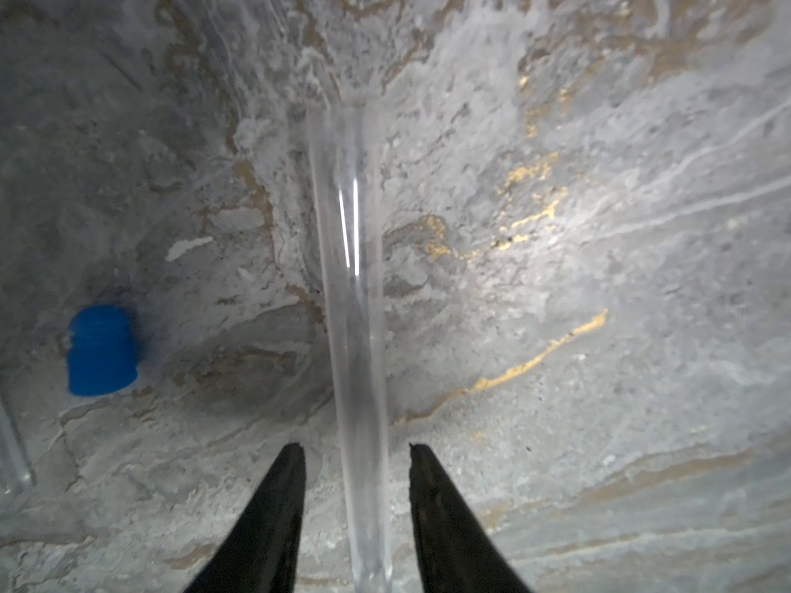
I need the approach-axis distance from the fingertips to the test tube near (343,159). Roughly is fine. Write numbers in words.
two centimetres

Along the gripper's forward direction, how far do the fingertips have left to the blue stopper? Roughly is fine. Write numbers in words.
one centimetre

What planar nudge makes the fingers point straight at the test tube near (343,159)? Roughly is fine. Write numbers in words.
zero centimetres left / eight centimetres up

